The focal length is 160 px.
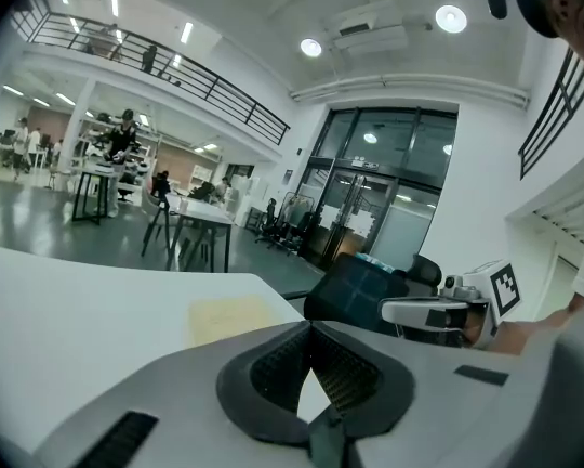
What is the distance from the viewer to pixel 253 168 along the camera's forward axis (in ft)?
20.28

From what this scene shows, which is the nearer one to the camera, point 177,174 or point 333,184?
point 333,184

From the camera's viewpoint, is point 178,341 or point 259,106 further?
point 259,106

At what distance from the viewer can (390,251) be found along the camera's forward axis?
2.89m

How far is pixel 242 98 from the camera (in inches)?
152.00

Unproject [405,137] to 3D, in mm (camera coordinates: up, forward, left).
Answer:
(2283, 2964, -2539)

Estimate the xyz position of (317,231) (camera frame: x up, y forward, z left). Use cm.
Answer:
(7.1, 410.9, -64.1)

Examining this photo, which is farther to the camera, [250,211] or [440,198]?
[250,211]

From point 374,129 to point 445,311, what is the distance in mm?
4804

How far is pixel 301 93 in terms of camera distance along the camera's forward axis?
4416 millimetres

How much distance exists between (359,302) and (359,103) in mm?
5078

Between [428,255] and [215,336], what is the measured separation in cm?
304.8

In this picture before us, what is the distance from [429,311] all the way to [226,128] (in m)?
5.10

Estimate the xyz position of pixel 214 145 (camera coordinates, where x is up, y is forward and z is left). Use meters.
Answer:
(3.118, 5.263, 2.778)

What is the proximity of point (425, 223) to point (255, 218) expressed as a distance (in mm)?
4540

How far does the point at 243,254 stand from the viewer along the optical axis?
310.9cm

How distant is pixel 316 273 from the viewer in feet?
11.49

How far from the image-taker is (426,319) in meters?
0.14

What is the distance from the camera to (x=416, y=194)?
2.71 m

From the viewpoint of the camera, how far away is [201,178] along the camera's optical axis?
7.08 metres

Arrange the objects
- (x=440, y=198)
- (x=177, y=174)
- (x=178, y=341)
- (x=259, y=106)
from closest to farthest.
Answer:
(x=178, y=341), (x=440, y=198), (x=259, y=106), (x=177, y=174)

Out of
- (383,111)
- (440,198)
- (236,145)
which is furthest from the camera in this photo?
(236,145)

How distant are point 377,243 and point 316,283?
1.51m
